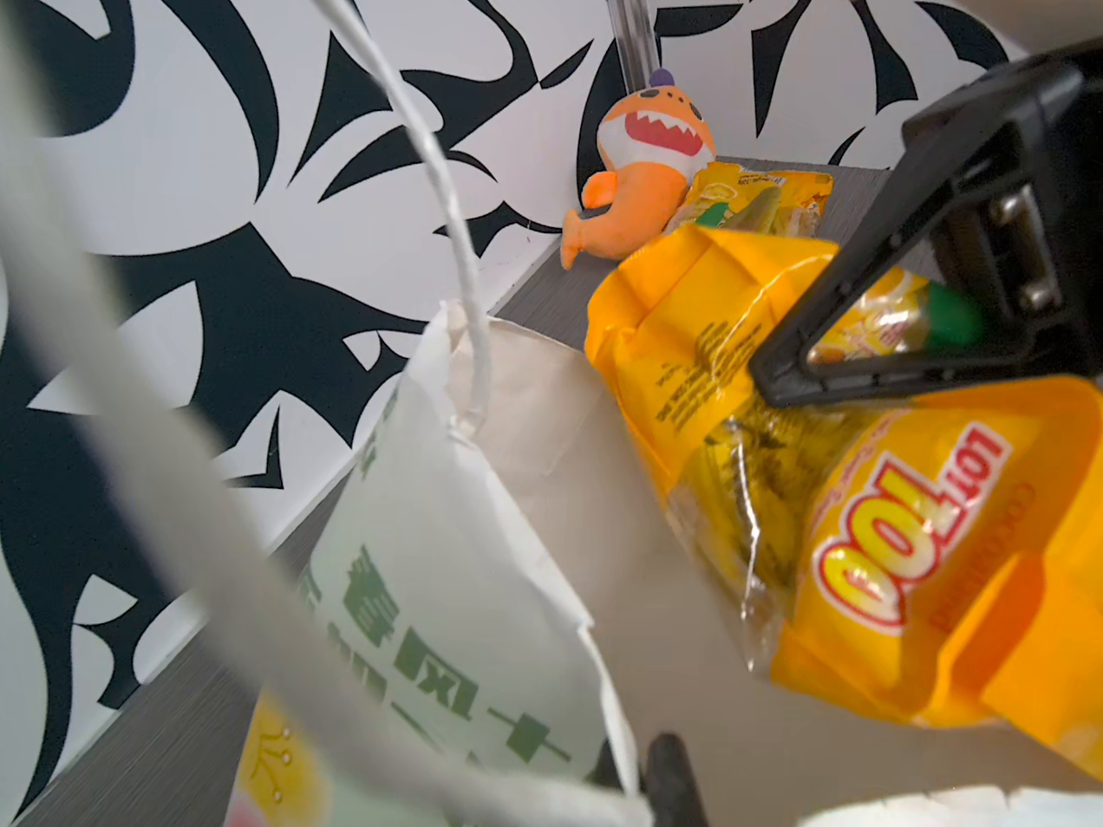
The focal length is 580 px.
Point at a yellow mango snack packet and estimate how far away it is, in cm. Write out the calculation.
Position in the image: (955, 548)
Edges: (782, 684), (939, 391)
Size in the image = √((939 − 782)² + (684 − 391)²) = 332 px
Physical size ≈ 6.7 cm
Distance from the camera = focal length × physical size / size in the image = 580 × 6.7 / 332 = 11.7 cm
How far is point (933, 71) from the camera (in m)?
0.580
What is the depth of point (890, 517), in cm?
11.7
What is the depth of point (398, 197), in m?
0.523
